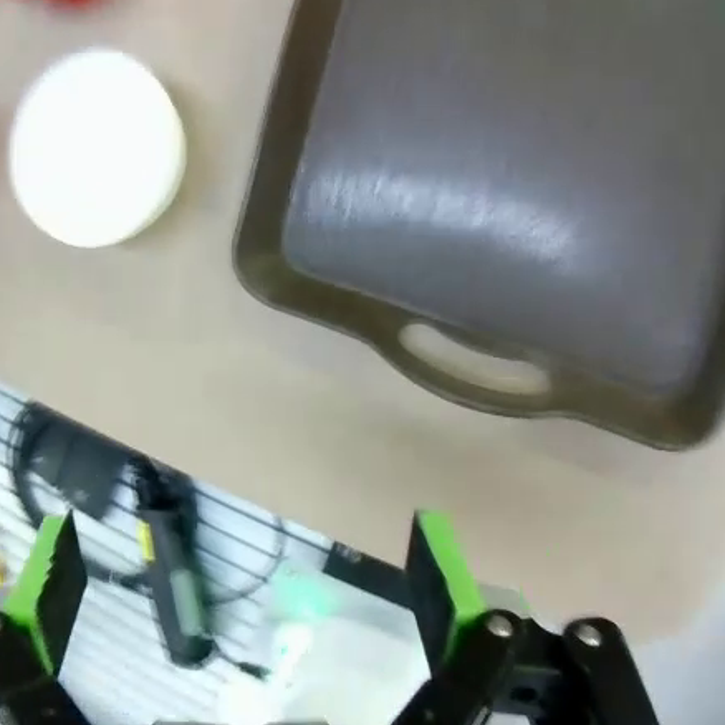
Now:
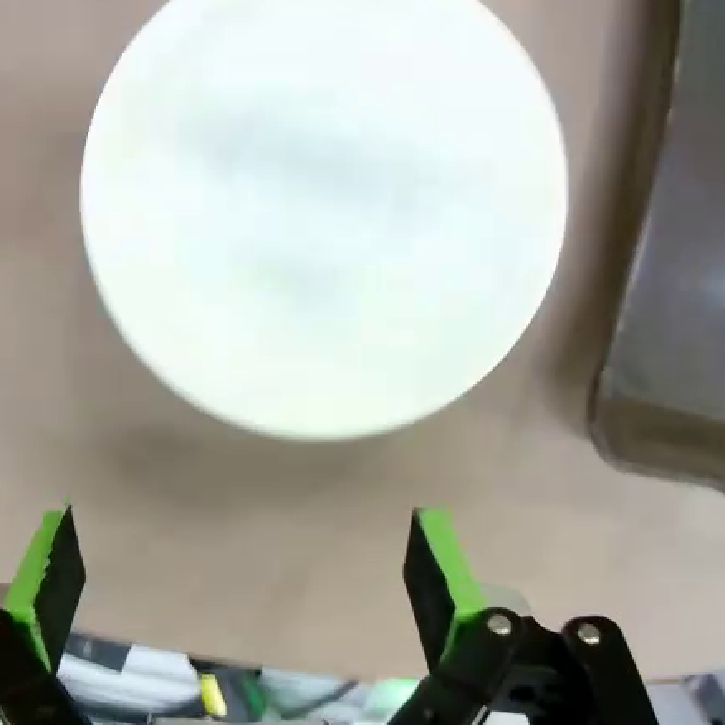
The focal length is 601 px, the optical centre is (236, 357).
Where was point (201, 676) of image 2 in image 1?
[137, 523]
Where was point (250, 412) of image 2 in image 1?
[56, 230]
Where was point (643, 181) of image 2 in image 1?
[298, 137]
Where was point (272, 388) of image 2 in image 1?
[64, 221]
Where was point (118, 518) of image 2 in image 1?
[48, 320]
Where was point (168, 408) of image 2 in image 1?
[71, 260]
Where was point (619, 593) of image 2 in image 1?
[329, 438]
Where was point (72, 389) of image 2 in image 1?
[37, 249]
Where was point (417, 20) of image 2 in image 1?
[116, 76]
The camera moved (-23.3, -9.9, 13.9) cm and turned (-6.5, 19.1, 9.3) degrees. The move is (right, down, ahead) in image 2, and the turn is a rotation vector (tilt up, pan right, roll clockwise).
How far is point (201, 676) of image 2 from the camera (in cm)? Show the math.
In image 1: (137, 523)
Lens distortion: too large to triangulate
Depth by eye ~ 38.9 cm
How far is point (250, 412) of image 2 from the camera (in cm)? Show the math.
In image 1: (56, 230)
Lens distortion: too large to triangulate
Depth by eye ~ 14.4 cm
